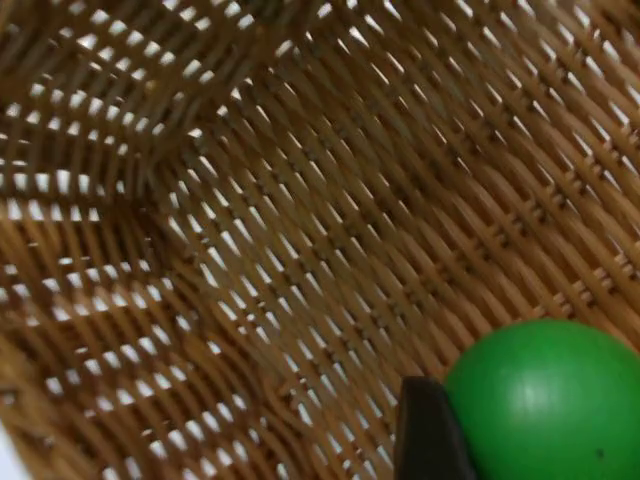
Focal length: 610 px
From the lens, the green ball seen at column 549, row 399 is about 10.4 cm away.
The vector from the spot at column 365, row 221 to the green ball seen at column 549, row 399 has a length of 8.1 cm.
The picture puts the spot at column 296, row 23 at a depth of 17.6 cm.
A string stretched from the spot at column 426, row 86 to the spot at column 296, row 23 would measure 4.2 cm.
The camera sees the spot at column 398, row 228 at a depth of 17.0 cm.
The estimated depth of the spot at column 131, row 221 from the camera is 18.6 cm.
